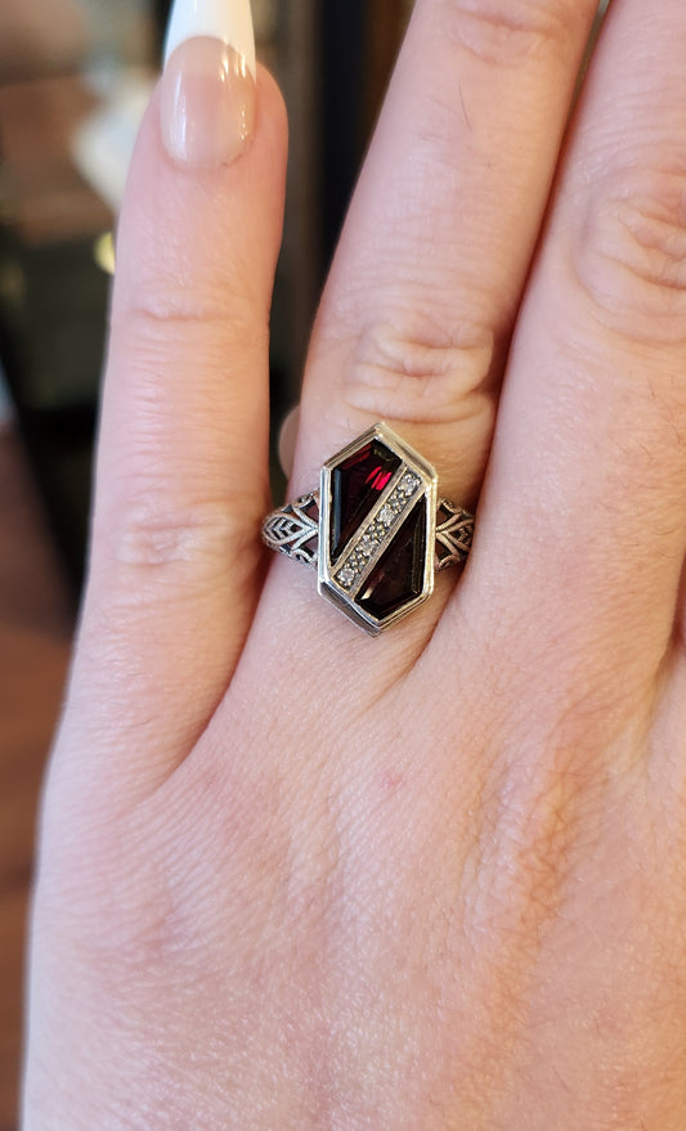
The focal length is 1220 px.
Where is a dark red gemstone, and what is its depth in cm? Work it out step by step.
Pixel: (398, 569)
Edge pixels: (376, 618), (425, 499)
Apparent size = √((425 − 376)² + (618 − 499)²) = 129 px
Actual size ≈ 1.2 cm
Distance = focal length × actual size ÷ apparent size = 1220 × 1.2 ÷ 129 = 11.3 cm
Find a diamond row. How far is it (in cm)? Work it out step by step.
Pixel: (377, 530)
Edge pixels: (341, 584), (415, 475)
Apparent size = √((415 − 341)² + (584 − 475)²) = 132 px
Actual size ≈ 1.2 cm
Distance = focal length × actual size ÷ apparent size = 1220 × 1.2 ÷ 132 = 11.1 cm
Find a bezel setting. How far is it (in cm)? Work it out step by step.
Pixel: (377, 529)
Edge pixels: (375, 634), (380, 423)
Apparent size = √((380 − 375)² + (634 − 423)²) = 211 px
Actual size ≈ 1.9 cm
Distance = focal length × actual size ÷ apparent size = 1220 × 1.9 ÷ 211 = 11.0 cm
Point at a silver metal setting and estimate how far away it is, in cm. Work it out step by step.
Pixel: (373, 532)
Edge pixels: (270, 547), (466, 511)
Apparent size = √((466 − 270)² + (547 − 511)²) = 199 px
Actual size ≈ 1.8 cm
Distance = focal length × actual size ÷ apparent size = 1220 × 1.8 ÷ 199 = 11.0 cm
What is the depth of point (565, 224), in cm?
11.6
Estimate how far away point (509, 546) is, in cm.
11.1
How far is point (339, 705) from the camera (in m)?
0.113
